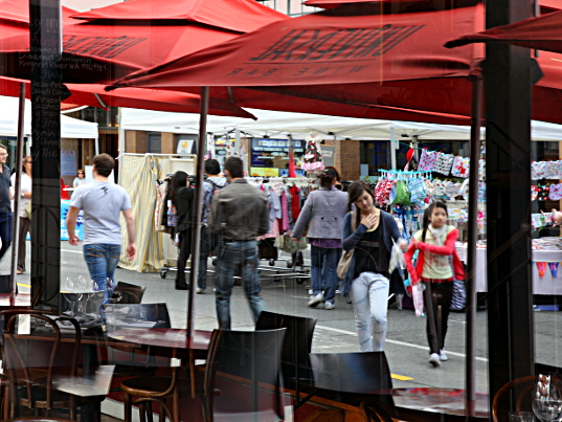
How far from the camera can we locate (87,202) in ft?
35.4

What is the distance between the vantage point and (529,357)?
8159 millimetres

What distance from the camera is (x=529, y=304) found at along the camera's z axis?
830 centimetres

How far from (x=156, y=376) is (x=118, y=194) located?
5.77ft

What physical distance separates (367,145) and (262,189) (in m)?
1.03

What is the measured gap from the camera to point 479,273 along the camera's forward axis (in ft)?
28.0

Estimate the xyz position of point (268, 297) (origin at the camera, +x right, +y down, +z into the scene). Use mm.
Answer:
(-79, 549, 9852)

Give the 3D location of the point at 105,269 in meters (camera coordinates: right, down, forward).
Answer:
(-1.22, 0.41, 10.82)

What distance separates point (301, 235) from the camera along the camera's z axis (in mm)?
9414

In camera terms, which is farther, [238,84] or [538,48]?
[238,84]

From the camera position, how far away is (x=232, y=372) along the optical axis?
9157mm

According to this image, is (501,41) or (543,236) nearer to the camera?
(501,41)

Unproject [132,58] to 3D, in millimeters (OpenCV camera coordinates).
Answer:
(-941, -968, 9871)

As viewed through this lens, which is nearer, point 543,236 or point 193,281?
point 543,236

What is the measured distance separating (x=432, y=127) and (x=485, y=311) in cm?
107

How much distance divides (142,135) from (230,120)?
3.01 ft

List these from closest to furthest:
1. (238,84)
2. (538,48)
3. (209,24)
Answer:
(538,48)
(238,84)
(209,24)

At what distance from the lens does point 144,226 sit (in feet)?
35.4

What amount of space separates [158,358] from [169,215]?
3.55 ft

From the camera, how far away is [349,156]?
29.5 ft

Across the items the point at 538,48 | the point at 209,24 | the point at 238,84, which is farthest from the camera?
the point at 209,24

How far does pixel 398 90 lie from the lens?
8.44 m

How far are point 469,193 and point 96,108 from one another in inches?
133
